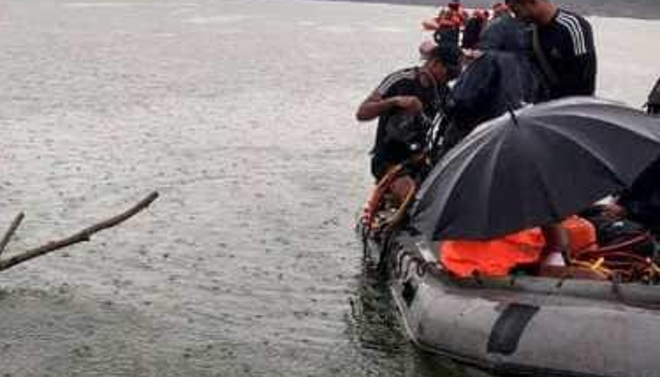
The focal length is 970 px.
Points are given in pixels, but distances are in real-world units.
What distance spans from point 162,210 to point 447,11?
237 inches

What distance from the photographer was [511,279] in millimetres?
8345

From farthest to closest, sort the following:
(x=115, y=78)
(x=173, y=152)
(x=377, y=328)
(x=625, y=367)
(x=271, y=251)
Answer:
1. (x=115, y=78)
2. (x=173, y=152)
3. (x=271, y=251)
4. (x=377, y=328)
5. (x=625, y=367)

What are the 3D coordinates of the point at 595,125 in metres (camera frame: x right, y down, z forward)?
(2.10, -0.49, 7.84)

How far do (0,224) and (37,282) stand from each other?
8.90ft

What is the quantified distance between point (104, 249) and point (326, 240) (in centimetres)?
321

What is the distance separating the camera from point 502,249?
8.58m

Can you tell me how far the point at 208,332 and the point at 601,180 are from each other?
14.6ft

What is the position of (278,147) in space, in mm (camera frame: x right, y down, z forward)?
(-1196, -961, 22491)

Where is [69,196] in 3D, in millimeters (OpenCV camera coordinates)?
(-4309, 129, 15722)

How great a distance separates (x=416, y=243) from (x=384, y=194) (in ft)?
5.68

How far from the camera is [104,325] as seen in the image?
33.3ft

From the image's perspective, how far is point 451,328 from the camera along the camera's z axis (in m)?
8.54

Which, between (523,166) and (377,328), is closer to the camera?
(523,166)

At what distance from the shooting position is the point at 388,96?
11.6 meters

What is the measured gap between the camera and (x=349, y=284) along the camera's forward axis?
11924mm

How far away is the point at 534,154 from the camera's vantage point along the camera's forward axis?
7.80 m

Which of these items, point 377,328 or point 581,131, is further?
point 377,328

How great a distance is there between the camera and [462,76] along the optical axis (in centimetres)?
984

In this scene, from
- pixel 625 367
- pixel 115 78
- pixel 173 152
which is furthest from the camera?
pixel 115 78

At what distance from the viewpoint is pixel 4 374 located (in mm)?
8749

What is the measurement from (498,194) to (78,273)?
19.8 ft

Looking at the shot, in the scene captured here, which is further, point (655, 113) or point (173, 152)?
point (173, 152)
